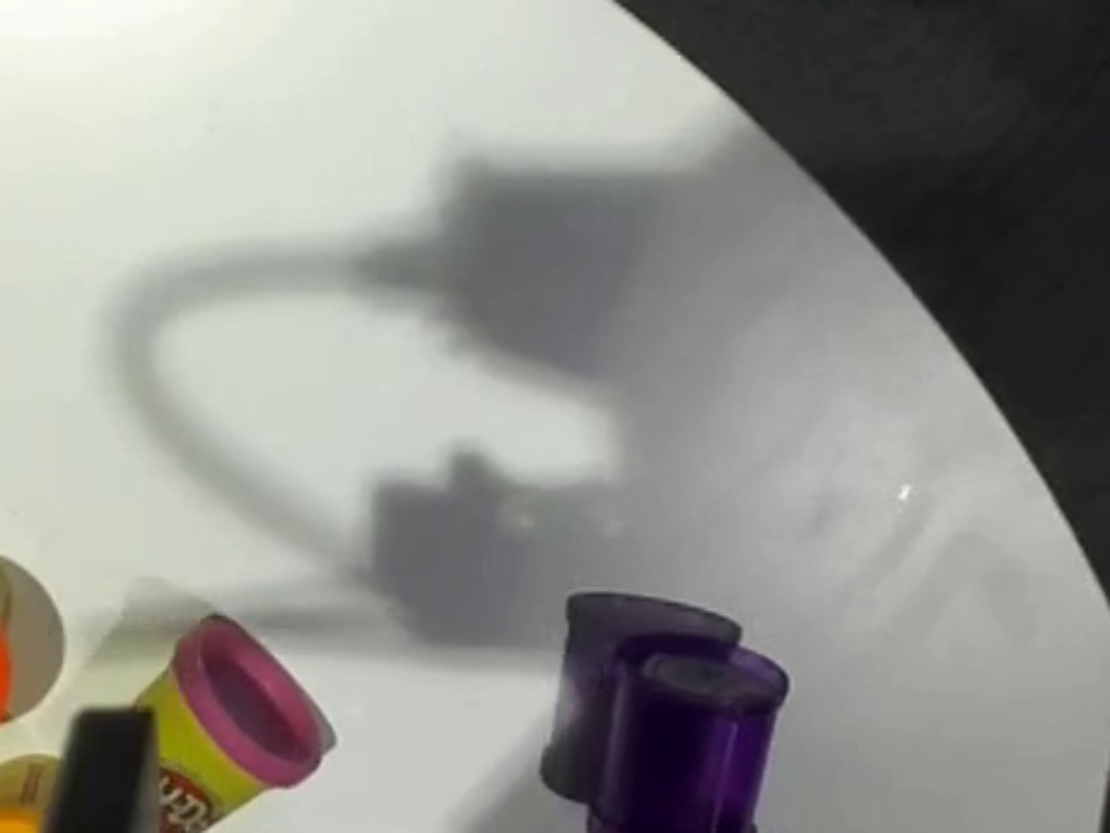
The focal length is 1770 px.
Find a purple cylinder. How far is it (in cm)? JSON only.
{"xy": [696, 703], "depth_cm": 46.4}
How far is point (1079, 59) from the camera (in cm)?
117.8
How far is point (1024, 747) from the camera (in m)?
0.505
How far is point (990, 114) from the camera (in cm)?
118.8
